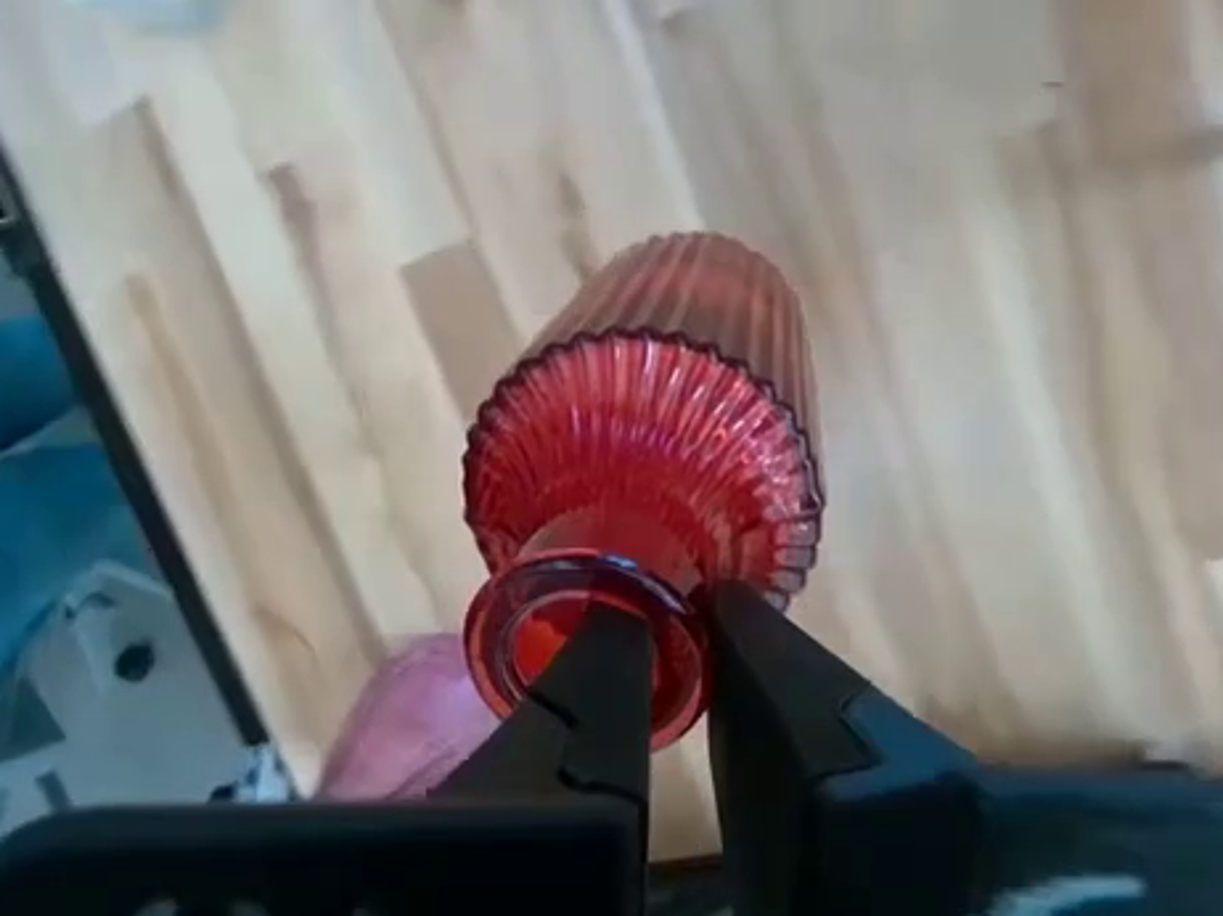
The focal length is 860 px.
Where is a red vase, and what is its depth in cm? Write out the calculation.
Position in the image: (641, 488)
Opposite edges: (464, 491), (819, 491)
Size in the image = 819 - 464 = 355 px
Real size ≈ 5.3 cm
Distance = focal length × real size / size in the image = 860 × 5.3 / 355 = 12.8 cm
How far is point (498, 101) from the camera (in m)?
0.347
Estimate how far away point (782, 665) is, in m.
0.081
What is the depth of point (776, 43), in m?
0.311
